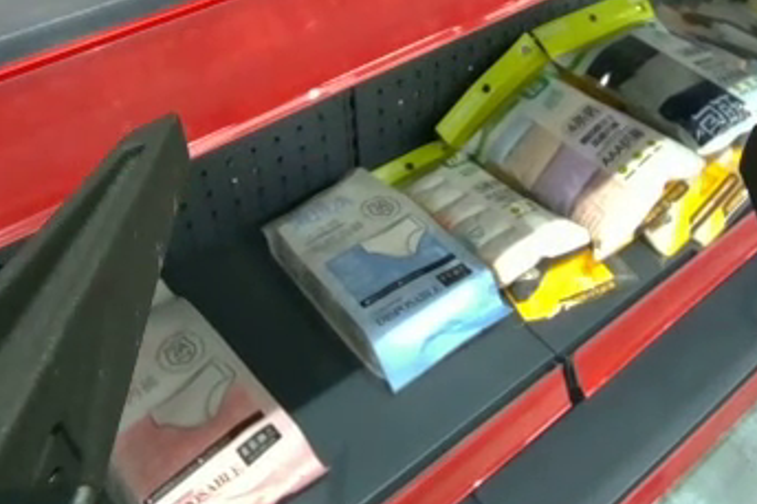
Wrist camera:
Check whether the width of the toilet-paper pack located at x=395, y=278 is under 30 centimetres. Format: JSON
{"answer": true}

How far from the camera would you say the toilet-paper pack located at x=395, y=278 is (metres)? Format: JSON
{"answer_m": 0.606}

